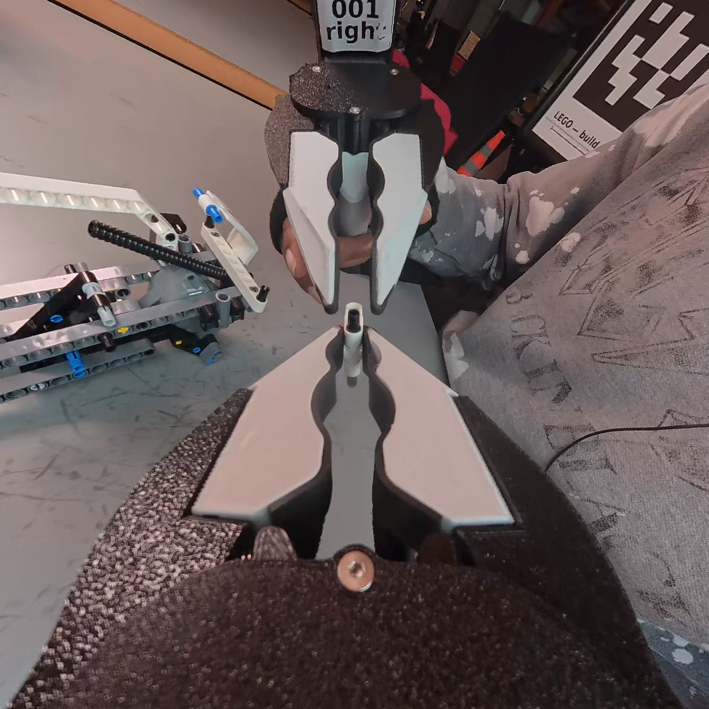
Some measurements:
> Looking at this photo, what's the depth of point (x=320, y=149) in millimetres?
approx. 165 mm
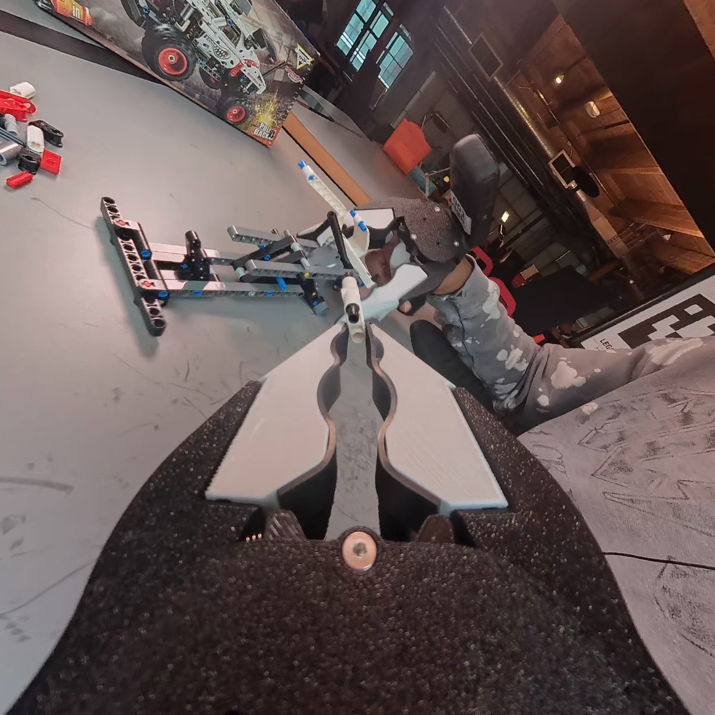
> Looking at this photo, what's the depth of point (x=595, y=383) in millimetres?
approx. 375 mm
